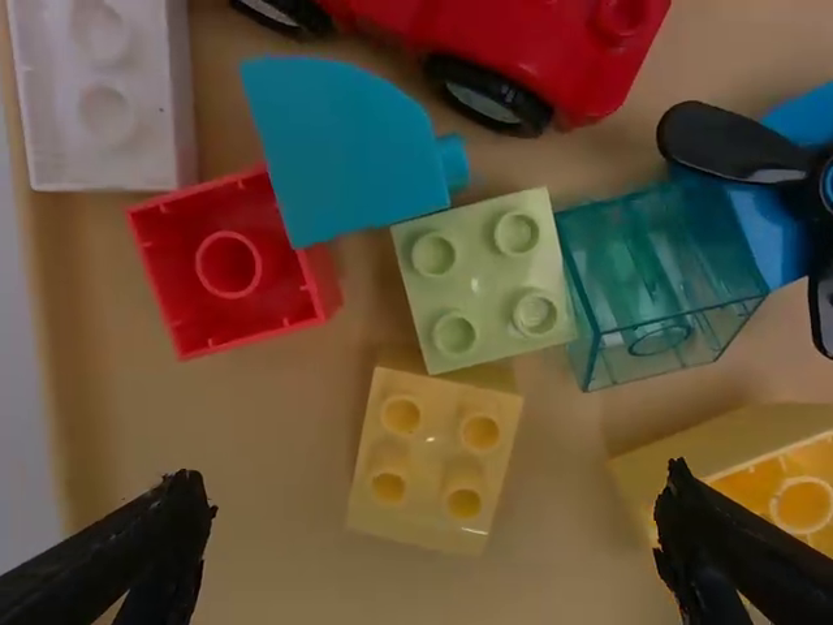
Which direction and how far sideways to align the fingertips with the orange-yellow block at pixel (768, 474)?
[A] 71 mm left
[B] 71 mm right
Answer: B
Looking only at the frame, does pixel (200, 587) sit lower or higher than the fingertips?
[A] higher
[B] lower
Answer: B
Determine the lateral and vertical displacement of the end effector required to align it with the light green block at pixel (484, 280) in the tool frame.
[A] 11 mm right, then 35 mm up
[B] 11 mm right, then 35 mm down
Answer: A
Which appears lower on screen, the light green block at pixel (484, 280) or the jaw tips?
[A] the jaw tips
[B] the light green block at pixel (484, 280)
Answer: A
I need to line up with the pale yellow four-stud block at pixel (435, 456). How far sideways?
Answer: 1 mm right
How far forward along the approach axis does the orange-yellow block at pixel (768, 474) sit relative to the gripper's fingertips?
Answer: 10 mm
